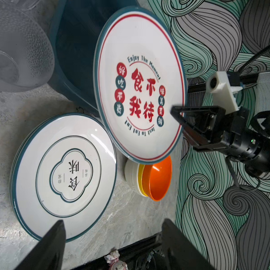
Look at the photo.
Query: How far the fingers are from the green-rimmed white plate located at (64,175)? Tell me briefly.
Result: Right now, the green-rimmed white plate located at (64,175) is 189 mm from the gripper tips.
